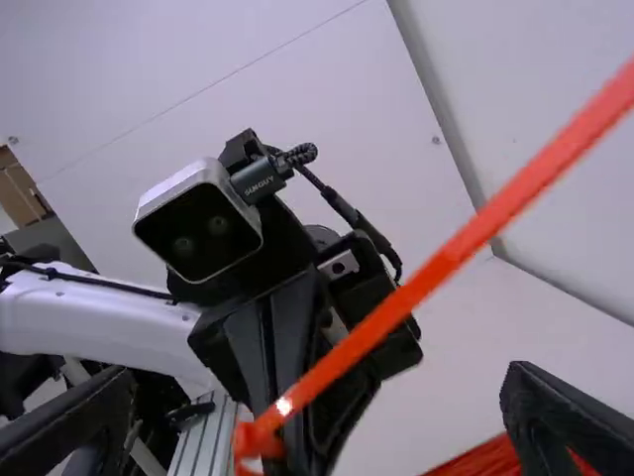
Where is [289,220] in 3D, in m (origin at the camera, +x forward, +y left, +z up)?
(0.188, 0.014, 0.011)

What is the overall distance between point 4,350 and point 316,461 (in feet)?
0.90

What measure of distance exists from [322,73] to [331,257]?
2.188ft

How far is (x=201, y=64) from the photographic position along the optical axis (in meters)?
0.74

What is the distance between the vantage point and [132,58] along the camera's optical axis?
72.2 cm

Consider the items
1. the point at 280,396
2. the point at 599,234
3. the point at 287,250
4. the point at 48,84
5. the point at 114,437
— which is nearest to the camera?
the point at 114,437

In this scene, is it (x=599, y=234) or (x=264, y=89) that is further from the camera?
(x=264, y=89)

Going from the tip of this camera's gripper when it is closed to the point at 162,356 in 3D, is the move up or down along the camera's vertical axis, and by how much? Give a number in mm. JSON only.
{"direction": "down", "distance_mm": 49}

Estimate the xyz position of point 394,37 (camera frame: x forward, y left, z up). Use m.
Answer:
(0.764, -0.151, 0.406)

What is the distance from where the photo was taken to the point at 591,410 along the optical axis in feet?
0.22

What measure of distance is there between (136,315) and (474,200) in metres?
0.77

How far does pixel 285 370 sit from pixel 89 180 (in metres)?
0.78

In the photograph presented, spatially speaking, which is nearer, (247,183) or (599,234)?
(247,183)

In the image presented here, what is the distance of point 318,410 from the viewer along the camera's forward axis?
148 millimetres

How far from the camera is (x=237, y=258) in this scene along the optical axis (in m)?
0.17

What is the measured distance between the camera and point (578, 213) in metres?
0.58

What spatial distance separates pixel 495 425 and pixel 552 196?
36.4 centimetres

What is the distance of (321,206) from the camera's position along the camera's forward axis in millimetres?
822

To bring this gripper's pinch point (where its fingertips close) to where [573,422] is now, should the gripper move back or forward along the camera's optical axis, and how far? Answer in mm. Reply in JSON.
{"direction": "back", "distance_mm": 26}

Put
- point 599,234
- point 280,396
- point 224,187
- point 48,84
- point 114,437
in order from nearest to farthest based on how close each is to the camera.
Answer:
point 114,437, point 280,396, point 224,187, point 599,234, point 48,84

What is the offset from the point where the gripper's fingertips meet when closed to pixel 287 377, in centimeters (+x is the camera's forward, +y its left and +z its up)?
(4.0, 1.1, -1.2)

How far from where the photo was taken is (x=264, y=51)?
0.74m

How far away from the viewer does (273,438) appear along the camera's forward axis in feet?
0.38

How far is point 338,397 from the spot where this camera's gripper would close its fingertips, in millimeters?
76

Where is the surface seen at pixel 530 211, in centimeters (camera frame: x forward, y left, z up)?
(70.3, -38.6, 5.6)

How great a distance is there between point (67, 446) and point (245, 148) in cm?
13.5

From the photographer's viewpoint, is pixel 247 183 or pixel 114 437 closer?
pixel 114 437
